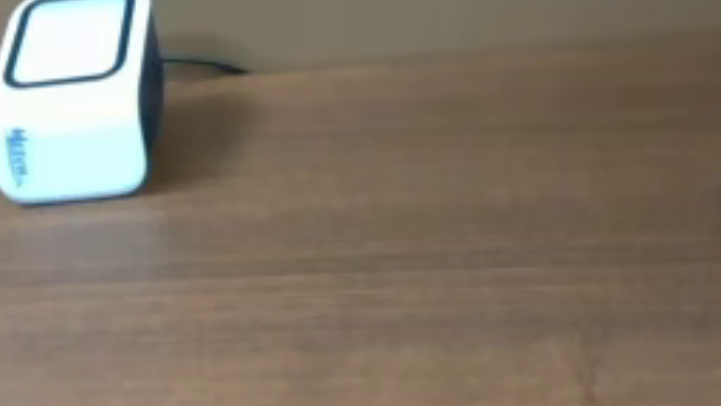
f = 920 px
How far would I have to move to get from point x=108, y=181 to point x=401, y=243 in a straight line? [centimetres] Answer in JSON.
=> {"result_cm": 17.3}
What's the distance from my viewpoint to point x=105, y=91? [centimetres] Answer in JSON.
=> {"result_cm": 48.9}
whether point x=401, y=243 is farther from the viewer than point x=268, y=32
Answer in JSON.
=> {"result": false}
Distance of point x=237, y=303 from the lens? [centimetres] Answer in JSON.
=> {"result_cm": 42.1}
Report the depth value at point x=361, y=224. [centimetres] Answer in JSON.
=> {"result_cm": 46.5}
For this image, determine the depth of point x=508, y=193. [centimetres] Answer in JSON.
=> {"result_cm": 47.4}
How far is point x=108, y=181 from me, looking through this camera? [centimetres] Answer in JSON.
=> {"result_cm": 50.4}
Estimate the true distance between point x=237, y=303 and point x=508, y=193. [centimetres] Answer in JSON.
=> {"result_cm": 15.0}
